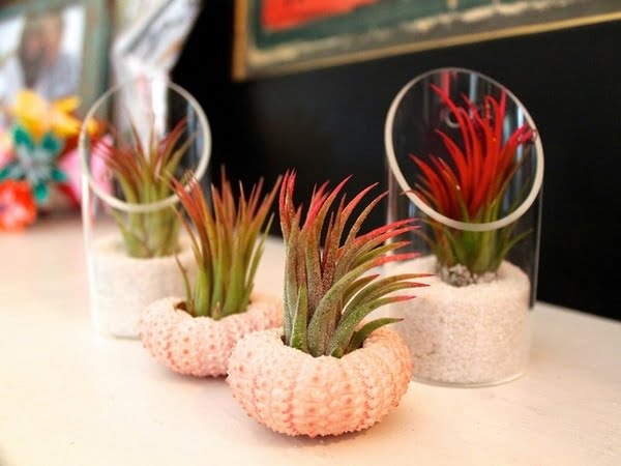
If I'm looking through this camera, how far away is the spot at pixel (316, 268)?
Roughly 11.9 inches from the viewpoint.

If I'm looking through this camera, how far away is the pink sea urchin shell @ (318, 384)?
Roughly 11.3 inches from the viewpoint.

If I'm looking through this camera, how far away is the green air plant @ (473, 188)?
Roughly 13.6 inches from the viewpoint.

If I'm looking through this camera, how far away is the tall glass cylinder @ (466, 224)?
Roughly 13.2 inches from the viewpoint.

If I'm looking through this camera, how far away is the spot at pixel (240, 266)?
Roughly 13.7 inches from the viewpoint.

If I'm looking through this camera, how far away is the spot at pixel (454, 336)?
Roughly 13.2 inches from the viewpoint.

